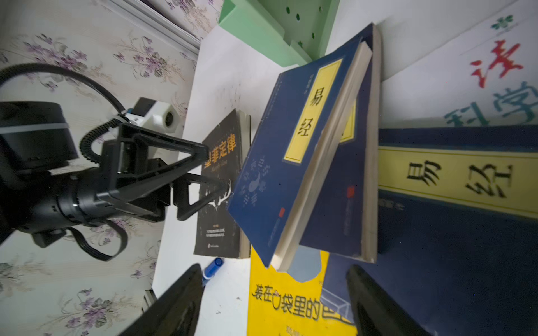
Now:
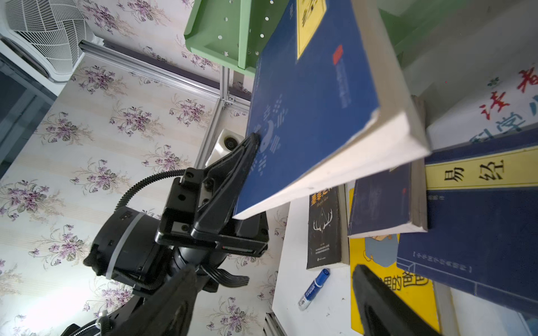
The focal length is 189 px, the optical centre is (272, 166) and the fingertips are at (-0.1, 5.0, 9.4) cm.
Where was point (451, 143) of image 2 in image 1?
[415, 116]
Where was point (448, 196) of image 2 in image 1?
[410, 206]
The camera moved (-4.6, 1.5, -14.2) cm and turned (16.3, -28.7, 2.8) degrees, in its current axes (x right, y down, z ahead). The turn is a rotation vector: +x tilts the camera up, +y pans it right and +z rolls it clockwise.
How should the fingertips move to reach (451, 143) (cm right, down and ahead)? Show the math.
Same point in image 1: (415, 116)
Lens distortion: small
With the camera's turn undone = (415, 116) rotated by (-16.3, 28.7, -2.8) degrees = (660, 138)
Parallax in x = 660 - 451 = 209 px
Pixels from centre = 660 - 272 = 388 px
Depth = (focal length * move right - pixels from centre * move ahead) / parallax = (189 * (-4.6) - 388 * (-14.2)) / 209 = (-869.4 - (-5509.6)) / 209 = 4640.2 / 209 = 22.2 cm
Right of the camera: about 21.1 cm
Down from the camera: about -2.5 cm
Offset = (right, down, depth) - fingertips = (21.1, -2.5, 22.2) - (-0.1, 5.0, 9.4) = (21.2, -7.5, 12.8) cm
Would the fingertips close on that exact spot? no
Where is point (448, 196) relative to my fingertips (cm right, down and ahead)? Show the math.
Same point in image 1: (410, 206)
Lens distortion: small
With the camera's turn undone = (410, 206) rotated by (-16.3, 28.7, -2.8) degrees = (753, 328)
Parallax in x = 753 - 448 = 305 px
Pixels from centre = 753 - 272 = 481 px
Depth = (focal length * move right - pixels from centre * move ahead) / parallax = (189 * (-4.6) - 481 * (-14.2)) / 305 = (-869.4 - (-6830.2)) / 305 = 5960.8 / 305 = 19.5 cm
Right of the camera: about 18.2 cm
Down from the camera: about 2.9 cm
Offset = (right, down, depth) - fingertips = (18.2, 2.9, 19.5) - (-0.1, 5.0, 9.4) = (18.3, -2.1, 10.1) cm
Would the fingertips close on that exact spot? no
